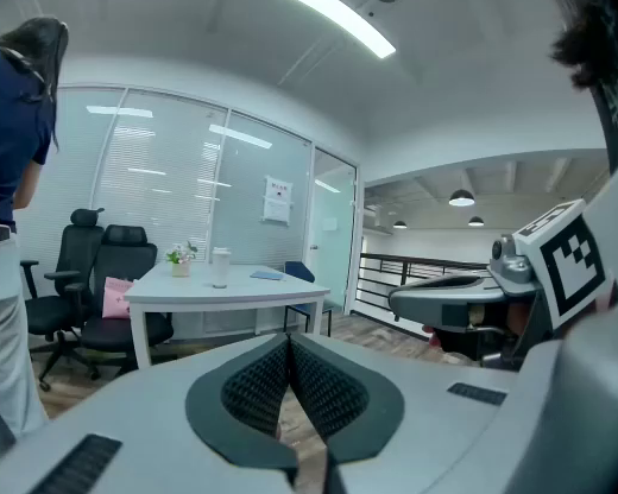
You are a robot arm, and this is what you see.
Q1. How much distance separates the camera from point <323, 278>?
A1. 261.0 centimetres.

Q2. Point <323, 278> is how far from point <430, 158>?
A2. 230.2 centimetres.

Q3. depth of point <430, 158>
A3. 216.3 centimetres.

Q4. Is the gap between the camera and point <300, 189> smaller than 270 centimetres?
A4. Yes.

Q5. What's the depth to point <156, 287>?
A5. 61.6 centimetres.

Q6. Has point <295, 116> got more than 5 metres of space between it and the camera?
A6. No.

